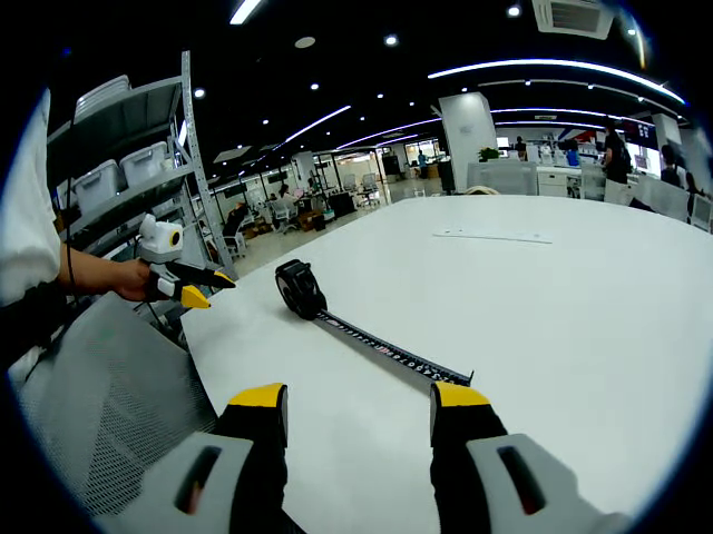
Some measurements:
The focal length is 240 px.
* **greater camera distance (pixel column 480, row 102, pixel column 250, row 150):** pixel column 250, row 150
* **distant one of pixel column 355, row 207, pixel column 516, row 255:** pixel column 355, row 207
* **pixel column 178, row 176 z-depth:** 75.6 cm
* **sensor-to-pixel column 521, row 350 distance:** 19.4 cm
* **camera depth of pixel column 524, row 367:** 17.5 cm
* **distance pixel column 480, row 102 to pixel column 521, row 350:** 575.1 cm
